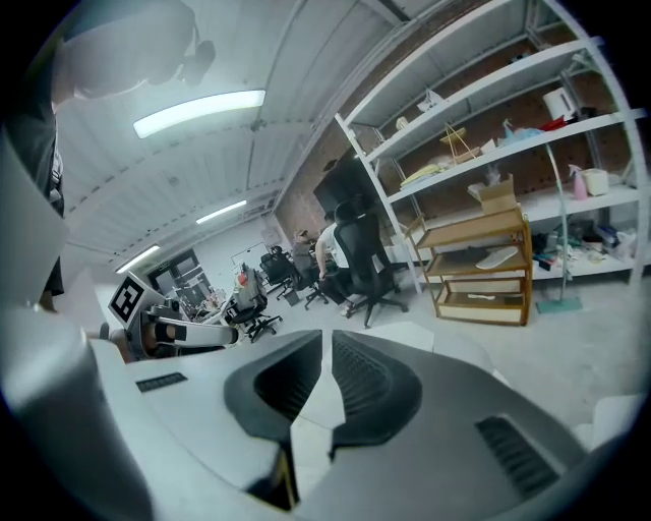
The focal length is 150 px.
depth reading for point column 385, row 237	2.3 m
farther-by point column 302, row 275 vs point column 343, row 211	1.2 m
range to point column 441, row 332	0.9 m
point column 223, row 136 camera distance	1.5 m
point column 222, row 192 observed depth	2.8 m
camera depth of point column 317, row 210	3.2 m
